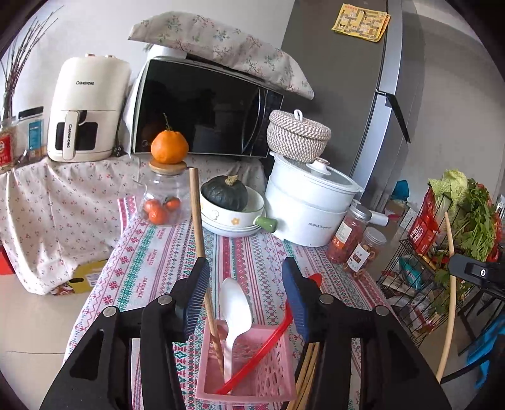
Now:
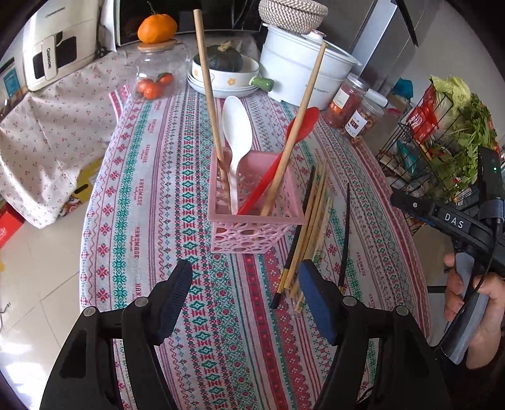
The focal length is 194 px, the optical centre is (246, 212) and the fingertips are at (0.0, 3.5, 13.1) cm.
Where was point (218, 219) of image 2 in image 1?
[206, 397]
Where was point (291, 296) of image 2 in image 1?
out of view
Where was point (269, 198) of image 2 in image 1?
[262, 373]
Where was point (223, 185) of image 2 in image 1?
[216, 356]
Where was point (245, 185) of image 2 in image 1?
[239, 355]
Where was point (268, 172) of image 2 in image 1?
[263, 348]
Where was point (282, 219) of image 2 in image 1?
[272, 398]
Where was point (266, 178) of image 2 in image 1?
[260, 354]
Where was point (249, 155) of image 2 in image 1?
[245, 333]
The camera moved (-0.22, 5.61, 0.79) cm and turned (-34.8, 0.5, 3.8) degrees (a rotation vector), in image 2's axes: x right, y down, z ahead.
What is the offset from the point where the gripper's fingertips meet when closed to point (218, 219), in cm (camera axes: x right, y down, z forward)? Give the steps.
Same point in image 1: (206, 397)
Lens distortion: too large to triangulate
Depth ≈ 14.1 cm
Right of the camera = (x - centre x) × depth / focal length = (218 - 246) × 14.1 / 194 = -2.0 cm
Down from the camera = (y - centre y) × depth / focal length = (219 - 212) × 14.1 / 194 = 0.5 cm
From the fingertips = (right, down, depth) - fingertips = (-2.0, 0.5, 14.1) - (0.0, 3.5, 13.1) = (-2.0, -3.0, 1.0) cm
Between the fingers? no
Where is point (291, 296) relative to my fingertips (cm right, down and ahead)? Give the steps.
Same point in image 1: out of view, so can't triangulate
Depth ≈ 21.9 cm
Right of the camera ≈ 5.6 cm
Down from the camera ≈ 10.4 cm
From the fingertips = (right, down, depth) - fingertips = (5.6, 10.4, 21.9) - (0.0, 3.5, 13.1) = (5.6, 6.9, 8.8) cm
Between the fingers? no
